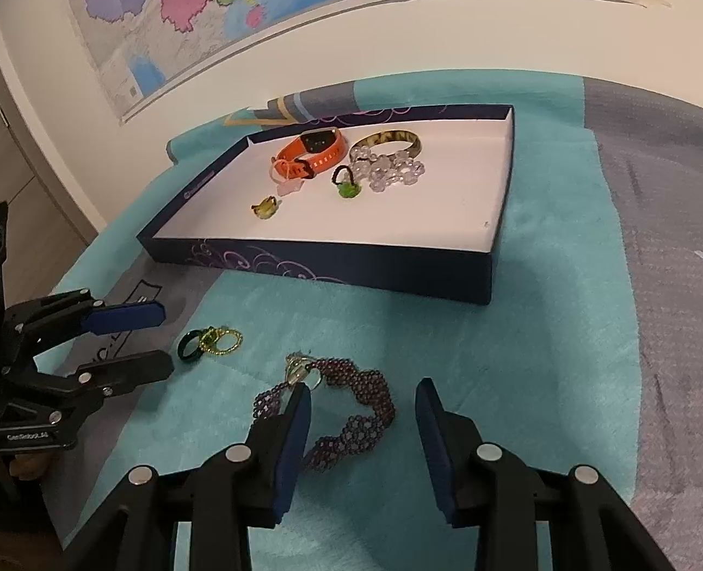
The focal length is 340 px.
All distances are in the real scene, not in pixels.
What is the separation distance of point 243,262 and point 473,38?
31.1cm

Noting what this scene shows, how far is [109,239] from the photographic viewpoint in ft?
1.32

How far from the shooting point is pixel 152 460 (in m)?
0.14

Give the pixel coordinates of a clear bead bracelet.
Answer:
[392, 172]

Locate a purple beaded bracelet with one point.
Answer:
(355, 422)

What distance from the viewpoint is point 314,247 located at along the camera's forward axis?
0.16 m

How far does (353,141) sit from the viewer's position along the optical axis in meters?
0.30

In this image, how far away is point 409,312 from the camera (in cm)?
15.4

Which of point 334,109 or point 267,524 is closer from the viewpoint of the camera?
point 267,524

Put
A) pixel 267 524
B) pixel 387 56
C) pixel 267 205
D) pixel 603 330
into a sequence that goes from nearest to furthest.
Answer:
pixel 267 524 → pixel 603 330 → pixel 267 205 → pixel 387 56

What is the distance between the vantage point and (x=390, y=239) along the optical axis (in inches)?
7.62

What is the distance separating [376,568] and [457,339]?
0.10 meters

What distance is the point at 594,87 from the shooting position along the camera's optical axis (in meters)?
0.21

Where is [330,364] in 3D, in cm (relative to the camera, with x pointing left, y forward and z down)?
(1.0, 14.8, 3.6)

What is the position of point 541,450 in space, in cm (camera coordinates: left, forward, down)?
(-6.7, 9.3, 5.7)

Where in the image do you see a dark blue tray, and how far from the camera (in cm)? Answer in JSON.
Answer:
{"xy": [316, 258], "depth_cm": 17.0}

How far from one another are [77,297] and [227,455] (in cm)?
19.6

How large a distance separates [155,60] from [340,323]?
0.61 metres

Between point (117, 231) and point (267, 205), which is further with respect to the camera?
point (117, 231)

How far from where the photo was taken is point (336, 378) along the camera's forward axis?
0.14 metres
